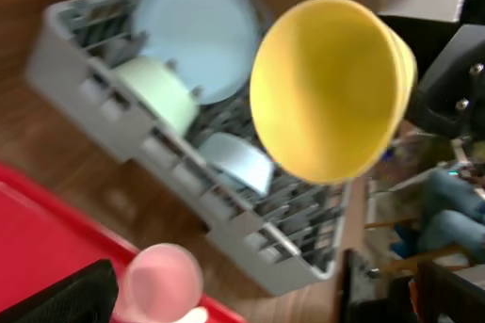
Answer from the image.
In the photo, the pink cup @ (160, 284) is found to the left of the gripper.
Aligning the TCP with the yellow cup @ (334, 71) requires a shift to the right.
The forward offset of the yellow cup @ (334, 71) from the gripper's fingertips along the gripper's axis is 3.2 inches.
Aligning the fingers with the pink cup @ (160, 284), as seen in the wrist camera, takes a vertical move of 7.9 inches down.
